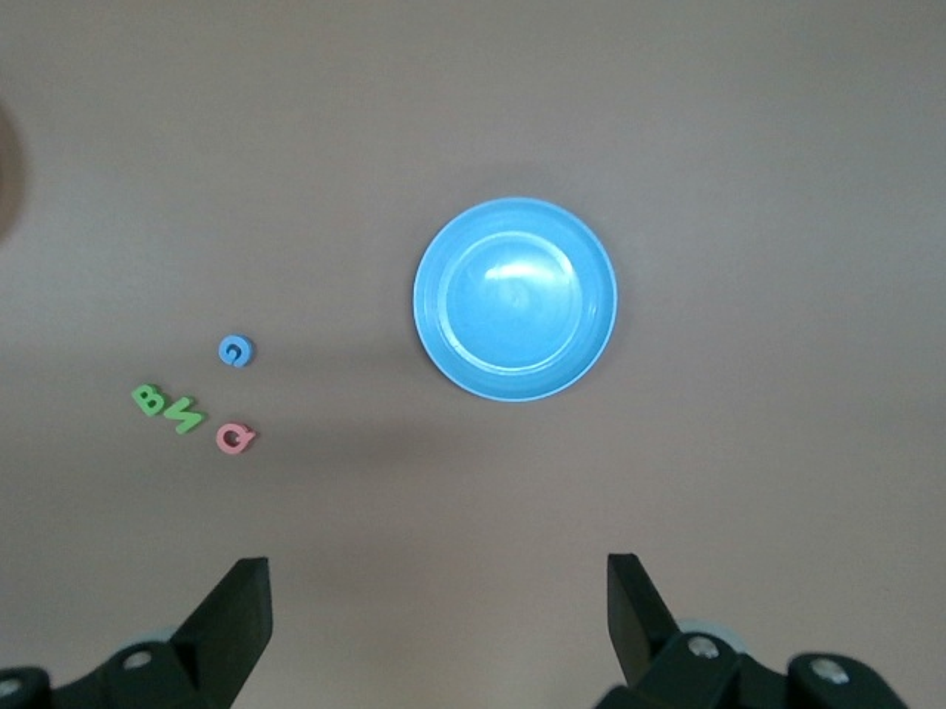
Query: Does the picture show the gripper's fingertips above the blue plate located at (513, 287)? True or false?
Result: false
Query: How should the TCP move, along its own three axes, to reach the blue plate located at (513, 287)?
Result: right 2.0 in, up 3.2 in and forward 16.5 in
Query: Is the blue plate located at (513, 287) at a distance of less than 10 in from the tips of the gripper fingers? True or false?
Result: false
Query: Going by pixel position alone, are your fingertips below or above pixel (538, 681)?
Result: above
